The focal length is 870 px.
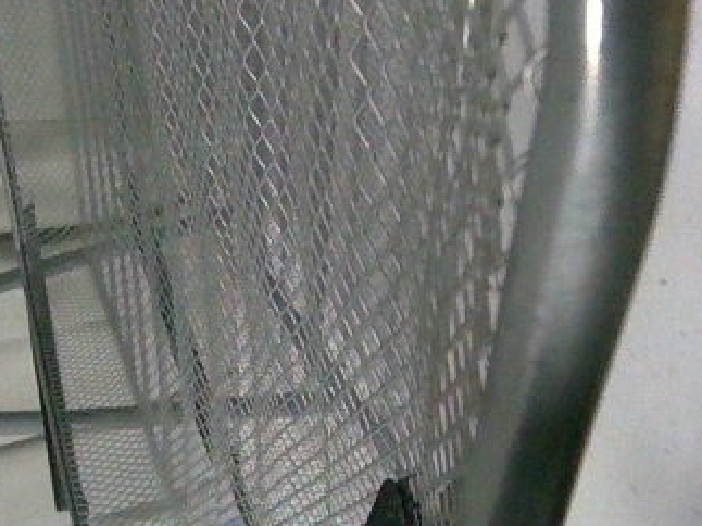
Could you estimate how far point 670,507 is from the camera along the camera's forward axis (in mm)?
200

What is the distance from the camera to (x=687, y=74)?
6.89 inches

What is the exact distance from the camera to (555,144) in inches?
2.57

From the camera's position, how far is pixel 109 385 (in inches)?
12.73

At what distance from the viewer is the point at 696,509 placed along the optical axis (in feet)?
0.632

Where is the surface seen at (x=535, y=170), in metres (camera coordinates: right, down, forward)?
(0.014, -0.007, 0.067)

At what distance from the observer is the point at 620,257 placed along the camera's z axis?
0.064 m

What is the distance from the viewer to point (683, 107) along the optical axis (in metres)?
0.178

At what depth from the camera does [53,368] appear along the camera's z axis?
0.336 metres

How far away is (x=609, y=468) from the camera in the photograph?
0.219 metres

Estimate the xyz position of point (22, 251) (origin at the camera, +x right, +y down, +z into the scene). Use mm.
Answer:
(-150, -5, 390)
